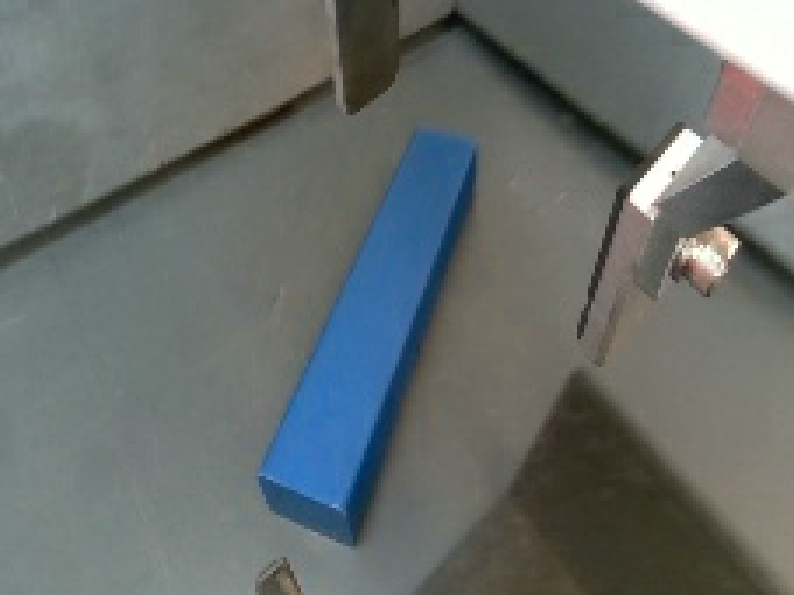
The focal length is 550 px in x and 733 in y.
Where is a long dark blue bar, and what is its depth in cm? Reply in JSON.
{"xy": [323, 467], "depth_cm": 17.7}
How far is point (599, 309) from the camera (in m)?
0.128
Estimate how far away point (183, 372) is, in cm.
22.1
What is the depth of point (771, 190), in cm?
9.3
